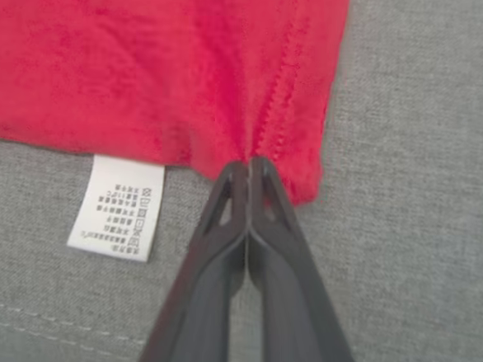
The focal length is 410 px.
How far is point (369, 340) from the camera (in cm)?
10.7
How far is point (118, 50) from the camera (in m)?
0.141
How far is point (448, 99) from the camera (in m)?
0.119
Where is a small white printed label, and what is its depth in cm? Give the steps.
Location: (114, 223)
Opposite edges: (107, 254), (128, 160)
Span in the image = sqrt((128 - 107)^2 + (254 - 160)^2) = 96 px
Real span ≈ 3.0 cm
Distance from the camera = focal length * real span / span in the image = 410 * 3.0 / 96 = 12.8 cm
